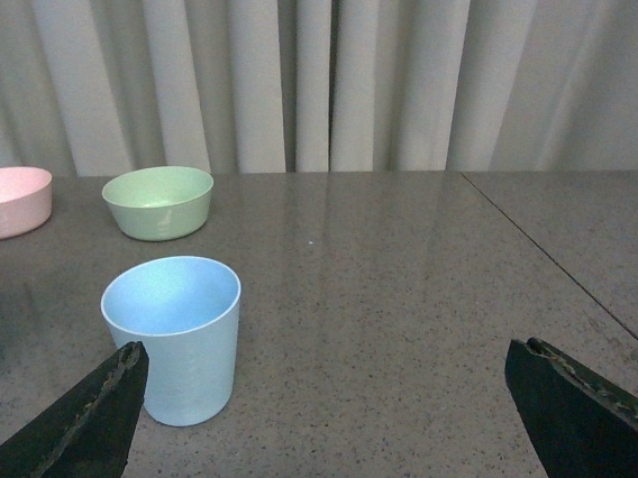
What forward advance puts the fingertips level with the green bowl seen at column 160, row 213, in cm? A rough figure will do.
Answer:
33
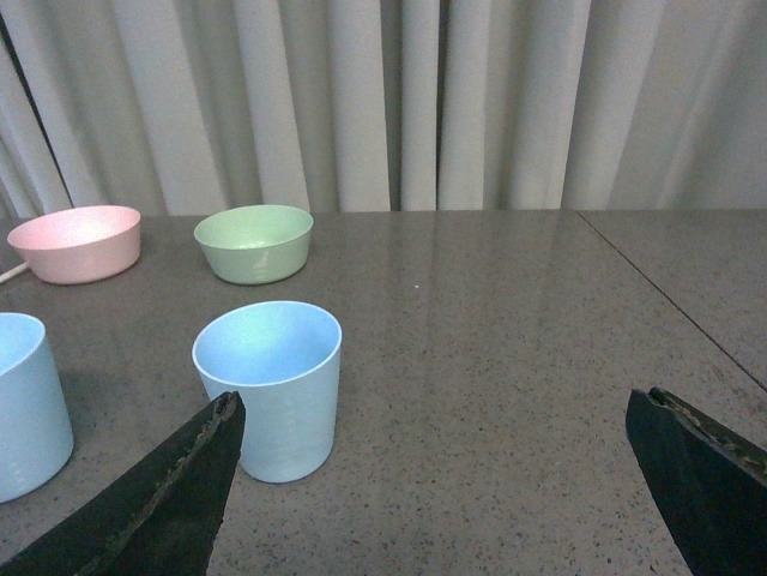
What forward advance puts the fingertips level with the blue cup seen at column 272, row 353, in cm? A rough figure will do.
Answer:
16
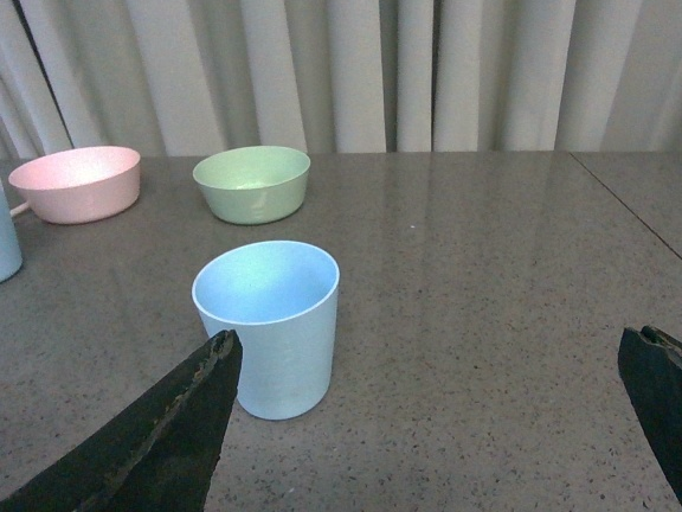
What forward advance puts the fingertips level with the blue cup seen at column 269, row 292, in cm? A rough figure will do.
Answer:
16
